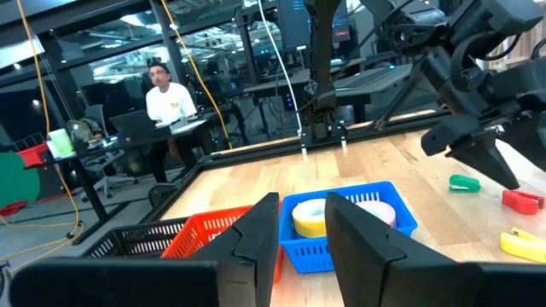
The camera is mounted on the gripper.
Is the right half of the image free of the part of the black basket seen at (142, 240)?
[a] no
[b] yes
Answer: [b]
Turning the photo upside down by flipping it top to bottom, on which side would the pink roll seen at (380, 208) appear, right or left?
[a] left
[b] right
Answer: [b]
